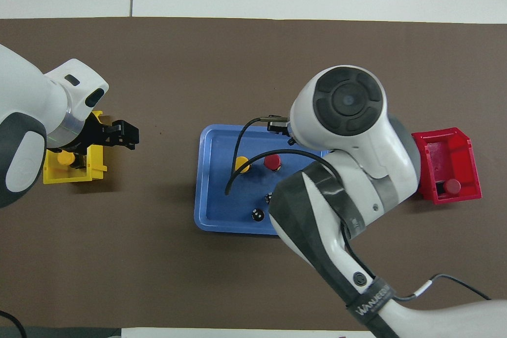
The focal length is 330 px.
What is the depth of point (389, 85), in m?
0.88
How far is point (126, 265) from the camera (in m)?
0.82
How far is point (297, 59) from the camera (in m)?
0.89
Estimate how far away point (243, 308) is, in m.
0.81
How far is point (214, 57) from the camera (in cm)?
88.9
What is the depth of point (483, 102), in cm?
87.9
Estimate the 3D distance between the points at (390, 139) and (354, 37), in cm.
60.4
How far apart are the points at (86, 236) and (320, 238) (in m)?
0.71
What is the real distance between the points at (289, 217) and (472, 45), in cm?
82.7
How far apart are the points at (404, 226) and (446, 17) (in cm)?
56.9
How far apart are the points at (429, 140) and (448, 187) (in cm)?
12.3
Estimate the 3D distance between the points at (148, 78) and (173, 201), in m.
0.33
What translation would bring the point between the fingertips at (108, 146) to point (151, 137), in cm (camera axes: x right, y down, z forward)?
0.4, -3.5, 22.0
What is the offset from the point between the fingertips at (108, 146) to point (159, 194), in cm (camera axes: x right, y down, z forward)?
3.2, 11.1, 20.0
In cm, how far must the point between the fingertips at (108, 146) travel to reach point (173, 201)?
24.5
